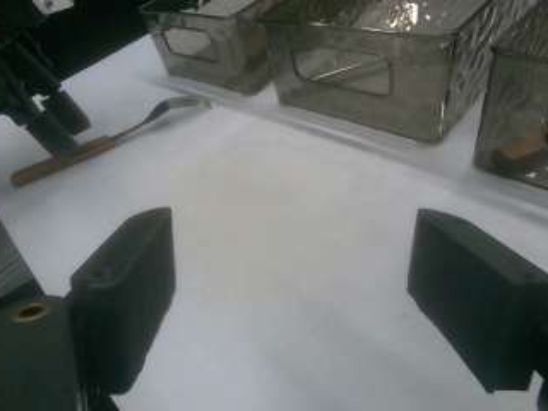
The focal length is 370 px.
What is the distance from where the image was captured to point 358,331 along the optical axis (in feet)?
0.603

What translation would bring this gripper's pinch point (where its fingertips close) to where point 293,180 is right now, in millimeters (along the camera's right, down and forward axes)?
(10, -24, 155)

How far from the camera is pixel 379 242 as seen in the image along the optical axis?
21.7 cm

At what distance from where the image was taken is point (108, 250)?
0.245 ft

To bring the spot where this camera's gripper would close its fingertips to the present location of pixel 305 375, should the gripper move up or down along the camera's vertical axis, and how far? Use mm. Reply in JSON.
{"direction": "down", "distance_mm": 73}

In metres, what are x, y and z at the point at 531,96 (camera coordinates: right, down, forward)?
(0.127, -0.054, 0.189)

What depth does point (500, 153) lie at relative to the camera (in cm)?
22.2

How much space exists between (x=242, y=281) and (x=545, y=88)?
18.2 cm

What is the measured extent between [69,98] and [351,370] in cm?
33.9

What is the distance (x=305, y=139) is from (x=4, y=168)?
311 millimetres

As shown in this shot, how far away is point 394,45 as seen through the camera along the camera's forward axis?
8.98 inches

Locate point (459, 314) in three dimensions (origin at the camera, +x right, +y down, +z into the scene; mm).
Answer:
(42, 25, 85)

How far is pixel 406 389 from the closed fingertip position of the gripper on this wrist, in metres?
0.103

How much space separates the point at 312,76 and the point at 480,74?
117 millimetres

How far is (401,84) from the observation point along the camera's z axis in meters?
0.245

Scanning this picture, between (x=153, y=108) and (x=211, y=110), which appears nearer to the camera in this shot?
(x=211, y=110)

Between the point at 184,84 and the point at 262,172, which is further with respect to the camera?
the point at 184,84

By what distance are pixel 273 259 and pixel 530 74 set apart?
6.34 inches

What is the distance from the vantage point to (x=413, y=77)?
23.5cm

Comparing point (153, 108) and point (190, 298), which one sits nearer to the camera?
point (190, 298)

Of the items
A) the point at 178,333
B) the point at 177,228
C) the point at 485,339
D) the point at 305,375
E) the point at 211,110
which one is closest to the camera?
the point at 485,339

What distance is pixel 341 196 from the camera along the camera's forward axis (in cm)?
24.8

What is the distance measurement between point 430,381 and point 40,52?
0.390 meters

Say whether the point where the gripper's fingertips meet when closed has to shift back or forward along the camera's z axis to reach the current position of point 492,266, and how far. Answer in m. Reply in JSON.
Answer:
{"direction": "back", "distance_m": 0.038}

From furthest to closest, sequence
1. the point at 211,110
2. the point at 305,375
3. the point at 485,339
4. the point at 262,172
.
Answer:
the point at 211,110 → the point at 262,172 → the point at 305,375 → the point at 485,339

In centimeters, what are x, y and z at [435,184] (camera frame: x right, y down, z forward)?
(10.2, -1.3, 23.9)

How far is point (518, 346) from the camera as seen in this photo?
7.3 cm
